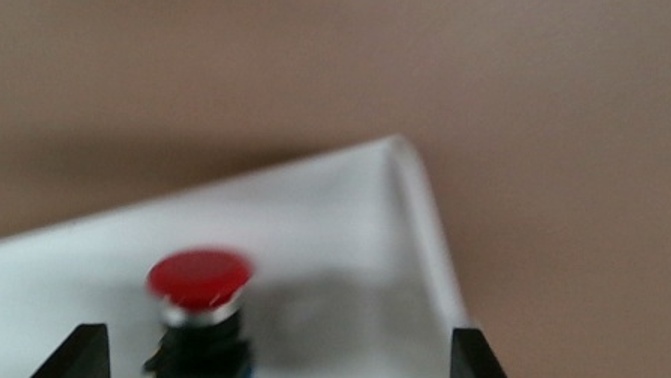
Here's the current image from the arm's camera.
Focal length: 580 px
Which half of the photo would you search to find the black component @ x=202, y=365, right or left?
Left.
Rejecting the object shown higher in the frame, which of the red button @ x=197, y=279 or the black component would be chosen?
The black component.
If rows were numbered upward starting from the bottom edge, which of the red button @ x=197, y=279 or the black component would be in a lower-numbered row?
The black component.
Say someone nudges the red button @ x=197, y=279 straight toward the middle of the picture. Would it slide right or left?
Right.
